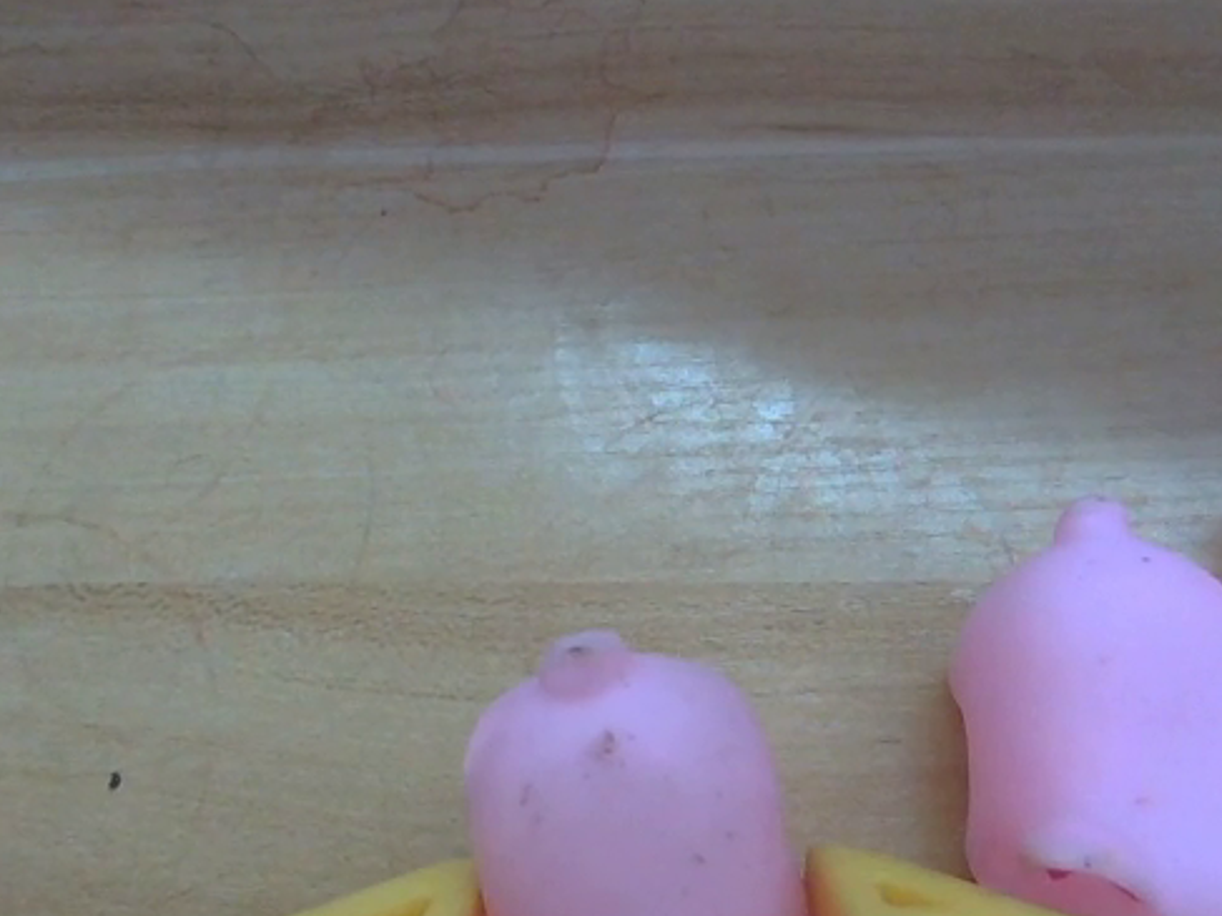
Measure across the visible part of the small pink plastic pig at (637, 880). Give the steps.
Physical size ≈ 2.8 cm
Opposite edges: (480, 880), (799, 880)
Apparent size = 799 − 480 = 319 px
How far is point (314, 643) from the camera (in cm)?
11.9
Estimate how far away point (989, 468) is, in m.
0.125
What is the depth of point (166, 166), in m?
0.151
